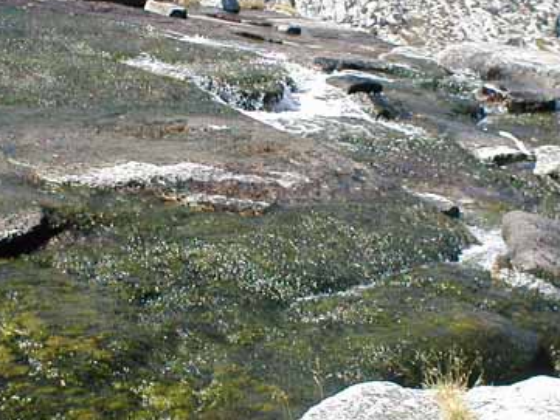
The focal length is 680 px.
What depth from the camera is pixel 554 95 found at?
25041 millimetres

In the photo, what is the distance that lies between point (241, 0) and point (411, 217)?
37.5 metres

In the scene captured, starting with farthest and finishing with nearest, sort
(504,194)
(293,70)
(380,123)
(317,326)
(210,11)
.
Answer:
(210,11)
(293,70)
(380,123)
(504,194)
(317,326)

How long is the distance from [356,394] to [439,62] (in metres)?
26.0

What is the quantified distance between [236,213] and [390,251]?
215 centimetres

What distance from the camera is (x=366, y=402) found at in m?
5.06

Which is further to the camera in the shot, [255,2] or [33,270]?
[255,2]

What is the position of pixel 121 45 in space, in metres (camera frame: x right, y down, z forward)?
(-4.27, -4.44, 17.96)

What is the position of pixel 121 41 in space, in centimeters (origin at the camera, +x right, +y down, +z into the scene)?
(-440, -470, 1848)

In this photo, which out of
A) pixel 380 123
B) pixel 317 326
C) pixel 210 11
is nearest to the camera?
pixel 317 326

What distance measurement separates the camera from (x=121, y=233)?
8302mm

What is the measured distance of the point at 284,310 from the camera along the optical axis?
7.40 meters

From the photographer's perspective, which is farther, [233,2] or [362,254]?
[233,2]

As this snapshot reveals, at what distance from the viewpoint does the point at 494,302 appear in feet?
28.4

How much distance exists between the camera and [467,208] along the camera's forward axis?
1225 cm

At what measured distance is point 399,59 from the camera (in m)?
26.7

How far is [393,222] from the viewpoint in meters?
10.2

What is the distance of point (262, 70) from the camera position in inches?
696

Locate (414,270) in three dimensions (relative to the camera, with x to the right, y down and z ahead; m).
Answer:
(1.75, 0.78, 9.03)

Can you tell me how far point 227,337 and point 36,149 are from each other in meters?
5.00

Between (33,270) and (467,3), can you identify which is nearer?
(33,270)

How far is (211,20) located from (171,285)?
21.8 metres

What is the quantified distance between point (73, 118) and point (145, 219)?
3.70 m
